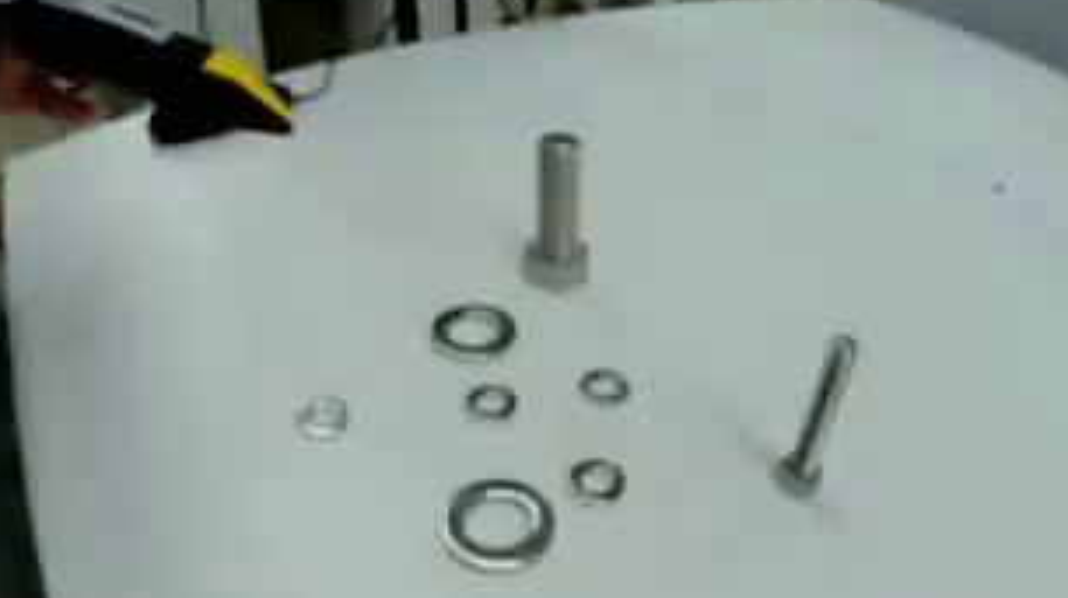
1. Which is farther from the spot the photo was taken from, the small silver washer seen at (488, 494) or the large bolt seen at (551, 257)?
large bolt
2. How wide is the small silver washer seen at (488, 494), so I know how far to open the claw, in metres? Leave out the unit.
0.034
